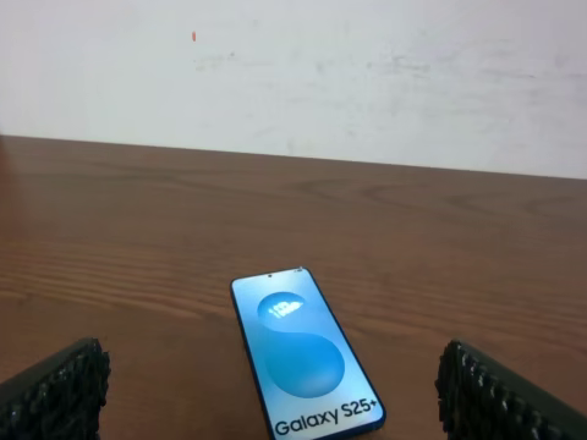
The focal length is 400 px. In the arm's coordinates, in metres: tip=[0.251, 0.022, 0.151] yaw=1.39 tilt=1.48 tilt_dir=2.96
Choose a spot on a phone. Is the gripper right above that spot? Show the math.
Phone: pixel (302, 355)
Going straight down, the gripper lands: below the image
Gap right in the image: about 0.024 m
Gap up in the image: about 0.130 m
Image right, in the arm's axes = (cos(yaw), sin(yaw)) = (cos(1.39), sin(1.39)) = (0.180, 0.984)
Image up, in the arm's axes = (-sin(yaw), cos(yaw)) = (-0.984, 0.180)
Move = gap right * image right + gap up * image up = 0.024 * (0.180, 0.984) + 0.130 * (-0.984, 0.180) = (-0.124, 0.047) m
Goal = tip + move = (0.251, 0.022) + (-0.124, 0.047) = (0.127, 0.069) m
Distance to move = sqrt((-0.124)^2 + 0.047^2) = 0.133 m
Lined up (within 0.02 m)? 0.133 >= 0.02, so no
